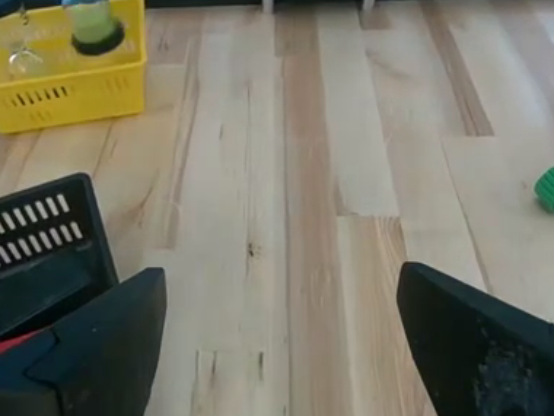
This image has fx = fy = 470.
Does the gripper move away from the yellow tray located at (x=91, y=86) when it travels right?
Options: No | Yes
Yes
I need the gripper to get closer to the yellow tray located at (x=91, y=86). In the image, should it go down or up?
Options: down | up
up
